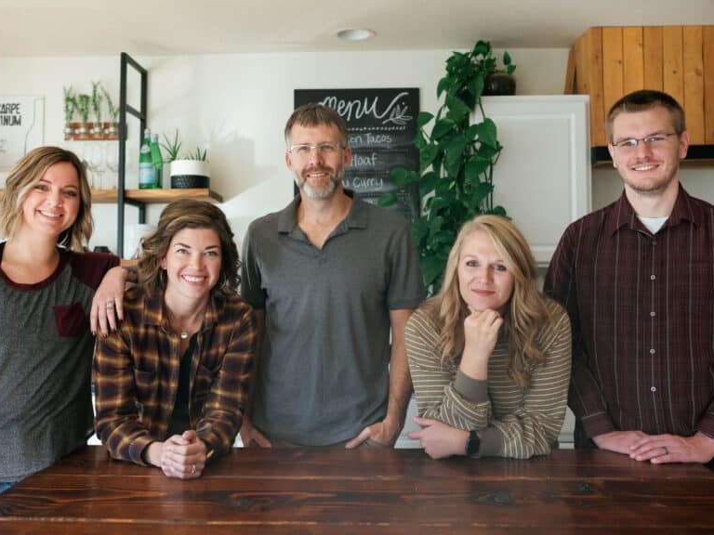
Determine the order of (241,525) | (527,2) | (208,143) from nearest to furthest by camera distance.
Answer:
(241,525)
(527,2)
(208,143)

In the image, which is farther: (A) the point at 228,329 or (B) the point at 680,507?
(A) the point at 228,329

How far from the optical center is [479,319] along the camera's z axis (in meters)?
1.54

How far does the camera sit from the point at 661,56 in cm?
329

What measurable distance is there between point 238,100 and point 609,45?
1866mm

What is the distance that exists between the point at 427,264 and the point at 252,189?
1.04m

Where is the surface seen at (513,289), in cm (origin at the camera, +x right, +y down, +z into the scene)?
(37, 5, 165)

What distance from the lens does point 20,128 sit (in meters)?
3.67

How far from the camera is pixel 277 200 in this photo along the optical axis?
363 cm

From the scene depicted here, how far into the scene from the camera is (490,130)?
10.5 ft

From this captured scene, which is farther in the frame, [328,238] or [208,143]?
[208,143]

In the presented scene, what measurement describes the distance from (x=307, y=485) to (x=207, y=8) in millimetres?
2328

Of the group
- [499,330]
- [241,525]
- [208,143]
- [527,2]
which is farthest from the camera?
[208,143]

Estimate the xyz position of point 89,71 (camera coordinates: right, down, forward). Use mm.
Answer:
(-1435, -1051, 3667)

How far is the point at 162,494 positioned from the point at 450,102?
2.52 m

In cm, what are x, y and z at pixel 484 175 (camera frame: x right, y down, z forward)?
(62, -45, 336)

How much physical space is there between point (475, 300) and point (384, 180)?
79.4 inches

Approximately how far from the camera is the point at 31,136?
3.67m

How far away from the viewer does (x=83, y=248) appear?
1804 mm

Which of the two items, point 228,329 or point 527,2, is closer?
point 228,329

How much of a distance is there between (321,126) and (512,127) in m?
1.78

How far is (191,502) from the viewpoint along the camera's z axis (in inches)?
47.7

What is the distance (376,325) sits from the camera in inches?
74.3
